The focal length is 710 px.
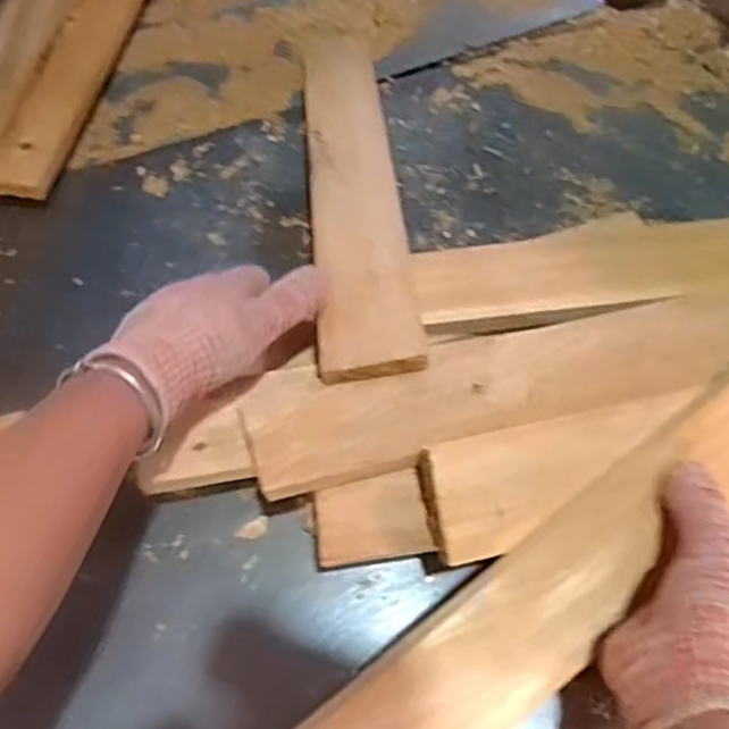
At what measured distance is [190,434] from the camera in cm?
46.3

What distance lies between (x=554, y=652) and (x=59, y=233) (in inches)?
21.07

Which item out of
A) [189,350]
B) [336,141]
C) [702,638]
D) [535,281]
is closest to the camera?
[702,638]

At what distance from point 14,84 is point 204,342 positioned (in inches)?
19.91

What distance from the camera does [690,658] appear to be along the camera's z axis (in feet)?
1.056

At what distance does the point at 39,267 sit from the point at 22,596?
0.422 metres

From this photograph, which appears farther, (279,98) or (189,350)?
(279,98)

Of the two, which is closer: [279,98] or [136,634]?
[136,634]

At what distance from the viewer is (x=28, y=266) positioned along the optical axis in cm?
62.9

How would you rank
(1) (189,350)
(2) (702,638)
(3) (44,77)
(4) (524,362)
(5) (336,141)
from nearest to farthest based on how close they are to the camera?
(2) (702,638) → (1) (189,350) → (4) (524,362) → (5) (336,141) → (3) (44,77)

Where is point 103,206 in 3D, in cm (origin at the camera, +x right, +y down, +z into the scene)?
(-24.0, -14.6, 65.4)

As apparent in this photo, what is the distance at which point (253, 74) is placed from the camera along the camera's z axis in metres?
0.757

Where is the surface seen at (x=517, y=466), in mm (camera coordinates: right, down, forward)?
(89, 59, 411)

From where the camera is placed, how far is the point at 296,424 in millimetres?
437

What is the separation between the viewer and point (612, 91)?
0.717m

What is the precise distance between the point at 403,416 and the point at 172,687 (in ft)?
0.734

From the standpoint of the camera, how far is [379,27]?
78.7 cm

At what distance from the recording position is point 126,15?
0.769 m

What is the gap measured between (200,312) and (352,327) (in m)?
0.099

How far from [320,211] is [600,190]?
270 mm

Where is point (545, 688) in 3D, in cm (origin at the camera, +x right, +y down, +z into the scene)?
(9.7, 17.4, 38.0)

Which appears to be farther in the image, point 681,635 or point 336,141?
point 336,141

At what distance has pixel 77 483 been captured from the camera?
0.316 m
